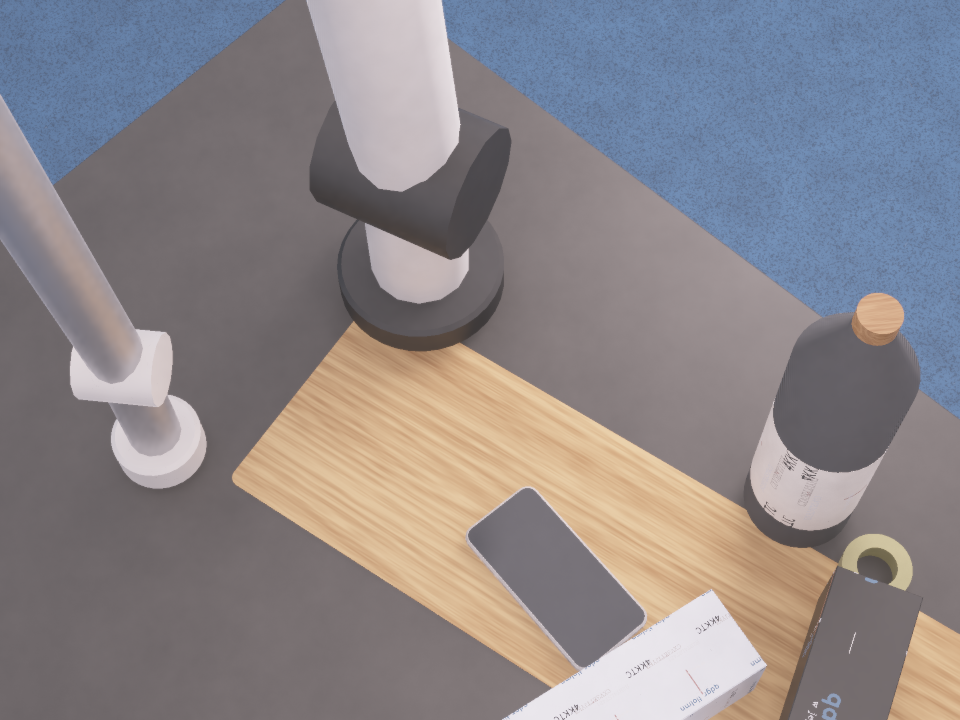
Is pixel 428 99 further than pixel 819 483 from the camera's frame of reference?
No

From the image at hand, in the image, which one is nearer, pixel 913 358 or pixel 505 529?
pixel 913 358

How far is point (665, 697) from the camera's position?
3.648 ft

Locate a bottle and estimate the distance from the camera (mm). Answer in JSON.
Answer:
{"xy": [831, 422], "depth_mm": 1032}

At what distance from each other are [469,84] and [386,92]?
447 mm

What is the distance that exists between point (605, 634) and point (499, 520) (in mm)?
126

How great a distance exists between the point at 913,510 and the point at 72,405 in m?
0.705

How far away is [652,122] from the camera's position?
2408 millimetres

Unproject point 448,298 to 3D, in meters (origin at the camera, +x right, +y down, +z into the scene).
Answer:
(-0.027, -0.052, 1.304)

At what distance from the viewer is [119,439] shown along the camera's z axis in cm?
125.0

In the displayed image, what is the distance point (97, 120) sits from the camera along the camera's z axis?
242.5cm

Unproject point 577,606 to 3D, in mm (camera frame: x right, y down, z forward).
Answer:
(77, 194, 1207)

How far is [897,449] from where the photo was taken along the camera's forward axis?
4.179ft

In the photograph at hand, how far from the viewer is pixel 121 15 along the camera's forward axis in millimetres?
2521

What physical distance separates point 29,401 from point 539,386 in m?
0.433

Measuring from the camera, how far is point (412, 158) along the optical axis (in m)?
1.101

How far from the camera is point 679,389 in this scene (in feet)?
4.271

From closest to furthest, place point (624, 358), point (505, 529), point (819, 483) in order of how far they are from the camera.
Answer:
point (819, 483), point (505, 529), point (624, 358)
